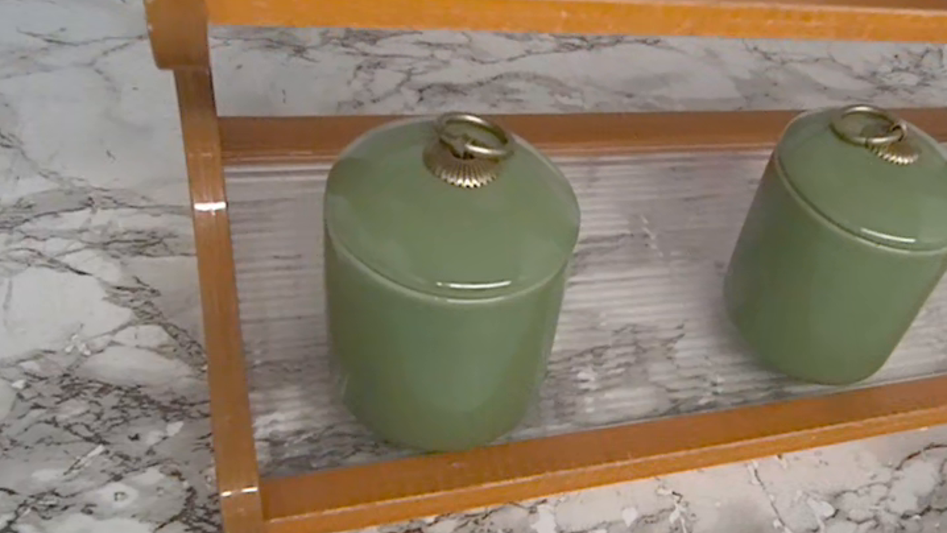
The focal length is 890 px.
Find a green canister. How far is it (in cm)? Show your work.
Location: (859, 209)
Opposite edges: (754, 199), (929, 293)
Span in pixels = √((929 − 754)² + (293 − 199)²) = 199 px
Real span ≈ 7.0 cm
Depth = focal length × real span ÷ span in pixels = 890 × 7.0 ÷ 199 = 31.3 cm
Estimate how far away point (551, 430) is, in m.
0.33
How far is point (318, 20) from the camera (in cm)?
19.4
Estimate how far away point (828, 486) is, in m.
0.35
